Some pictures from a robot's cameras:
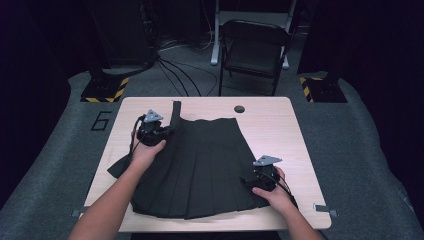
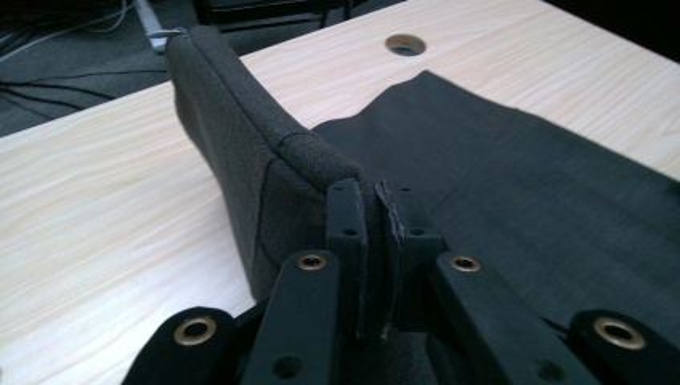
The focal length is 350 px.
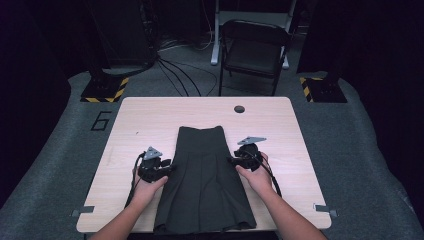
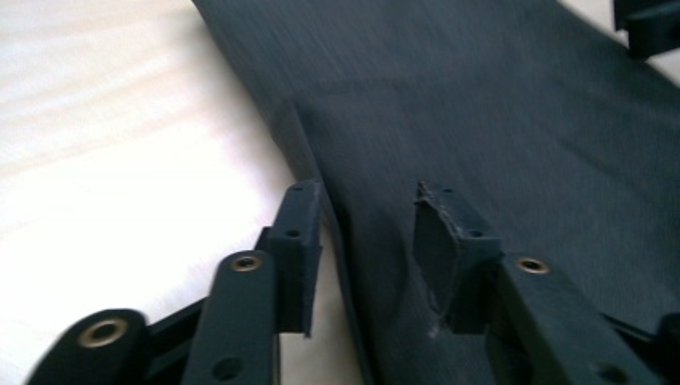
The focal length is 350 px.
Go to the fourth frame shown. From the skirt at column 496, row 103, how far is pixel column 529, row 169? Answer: Around 1.6 inches, point to point.
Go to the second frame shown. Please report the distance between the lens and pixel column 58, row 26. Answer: Roughly 61.9 inches from the viewpoint.
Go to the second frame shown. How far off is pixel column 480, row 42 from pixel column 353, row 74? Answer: Best guess: 6.9 inches.
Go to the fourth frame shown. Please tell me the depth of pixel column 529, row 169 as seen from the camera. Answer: It's 5.9 inches away.
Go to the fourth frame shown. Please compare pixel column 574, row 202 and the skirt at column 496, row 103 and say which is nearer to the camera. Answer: pixel column 574, row 202
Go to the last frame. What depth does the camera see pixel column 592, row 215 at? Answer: The depth is 5.4 inches.
